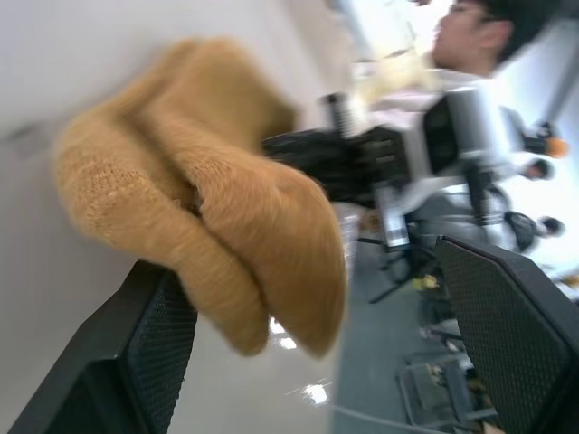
How far away does the sock at pixel (217,217) sit from the point where this was shot?
(a) 2.9 in (b) 1.3 in
a
I need the actual distance from the person at pixel (479,35) to the sock at pixel (217,217), not the on-screen one.
(a) 18.8 in (b) 86.8 in (c) 40.4 in (d) 8.7 in
c
Along the viewing direction, how far away is the person at pixel (479,35)?
(a) 3.3 in (b) 33.8 in (c) 15.6 in (d) 7.2 in
b
